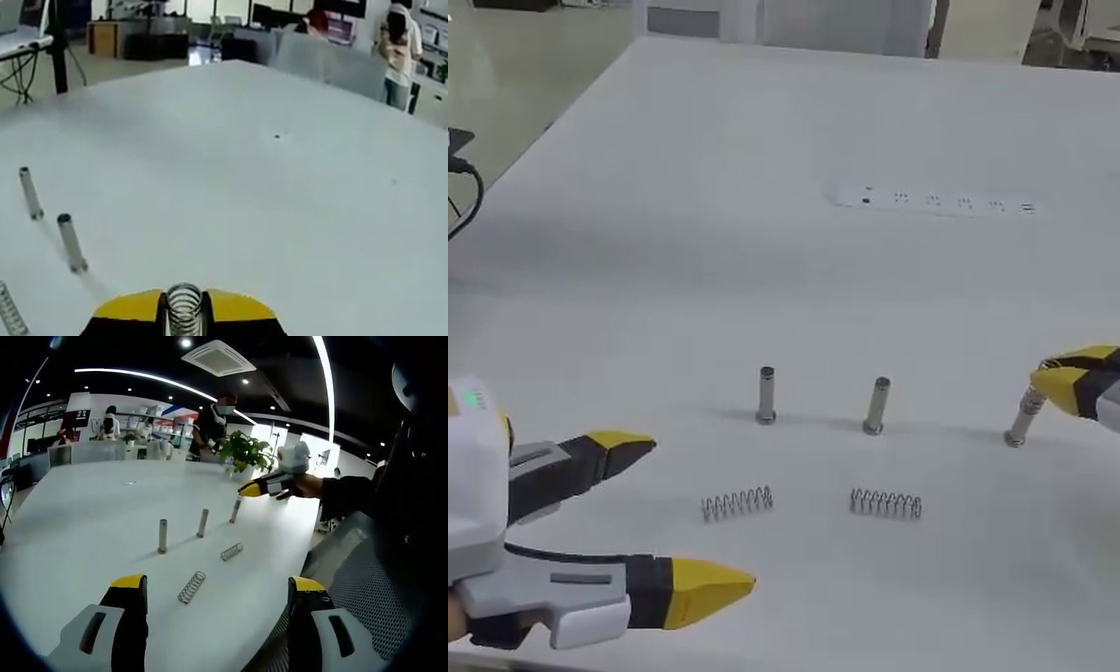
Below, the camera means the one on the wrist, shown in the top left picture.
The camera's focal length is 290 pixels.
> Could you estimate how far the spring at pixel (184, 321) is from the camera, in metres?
Depth: 0.109 metres.
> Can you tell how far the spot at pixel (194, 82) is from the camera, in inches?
It's roughly 30.2 inches from the lens.
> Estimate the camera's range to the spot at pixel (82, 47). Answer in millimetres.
Around 4631 millimetres.
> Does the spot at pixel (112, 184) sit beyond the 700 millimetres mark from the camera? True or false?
false
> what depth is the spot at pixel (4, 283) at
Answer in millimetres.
I'd say 172 millimetres.
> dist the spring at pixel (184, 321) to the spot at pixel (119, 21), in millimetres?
Straight line: 5220 millimetres.
